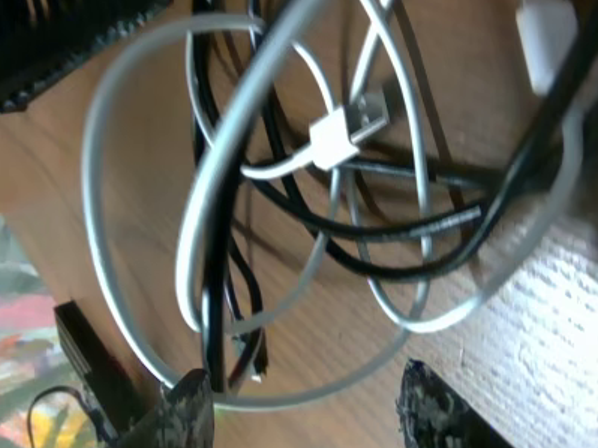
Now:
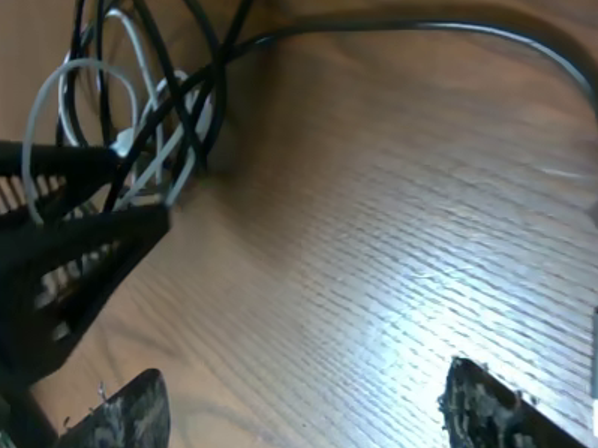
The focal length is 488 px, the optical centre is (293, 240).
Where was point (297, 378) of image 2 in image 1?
out of view
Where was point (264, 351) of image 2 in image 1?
out of view
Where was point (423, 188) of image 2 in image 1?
out of view
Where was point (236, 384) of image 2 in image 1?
out of view
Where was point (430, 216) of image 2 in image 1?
out of view
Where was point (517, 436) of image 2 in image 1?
on the gripper
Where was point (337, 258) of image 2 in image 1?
out of view
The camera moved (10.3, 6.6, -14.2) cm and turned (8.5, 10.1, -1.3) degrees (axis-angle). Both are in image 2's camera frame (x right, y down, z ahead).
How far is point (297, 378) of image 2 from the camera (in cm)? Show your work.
Same point in image 1: out of view, so can't triangulate
Depth: about 22.7 cm
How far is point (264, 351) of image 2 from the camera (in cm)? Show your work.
Same point in image 1: out of view, so can't triangulate
Depth: about 23.8 cm
